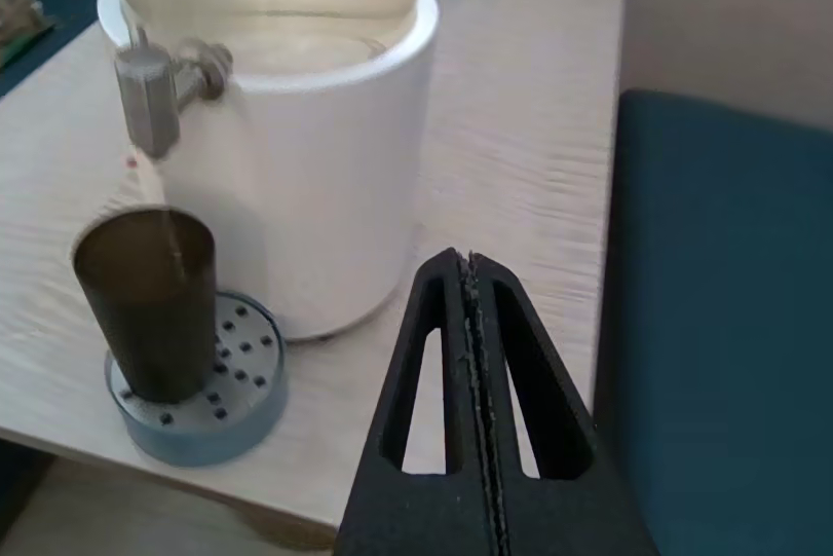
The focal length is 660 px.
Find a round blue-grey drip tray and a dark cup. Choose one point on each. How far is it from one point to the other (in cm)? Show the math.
Round blue-grey drip tray: pixel (200, 431), depth ~ 42.5 cm
Dark cup: pixel (146, 253), depth ~ 39.2 cm
Difference across the image ~ 11.4 cm
Depth difference = 42.5 - 39.2 = 3.3 cm
Distance = sqrt(difference across the image**2 + depth difference**2) = sqrt(11.4**2 + 3.3**2) = 11.9 cm
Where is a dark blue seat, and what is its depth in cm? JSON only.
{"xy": [803, 438], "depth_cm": 87.2}
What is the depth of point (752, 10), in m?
1.233
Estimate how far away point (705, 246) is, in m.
1.094
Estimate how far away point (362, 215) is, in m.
0.448
